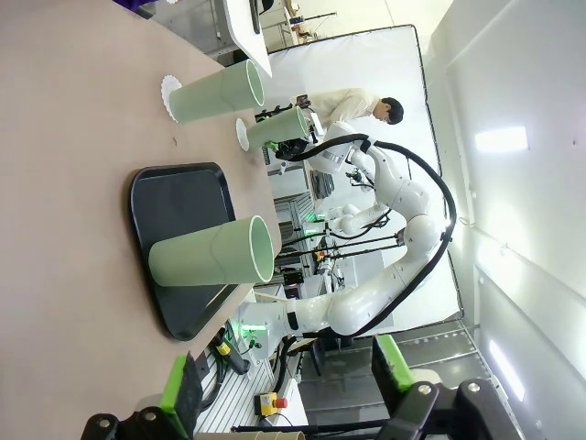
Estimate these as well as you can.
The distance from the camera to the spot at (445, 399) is 3.9in.
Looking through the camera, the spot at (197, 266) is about 15.7in away.
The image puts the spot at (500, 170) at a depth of 110.3in.
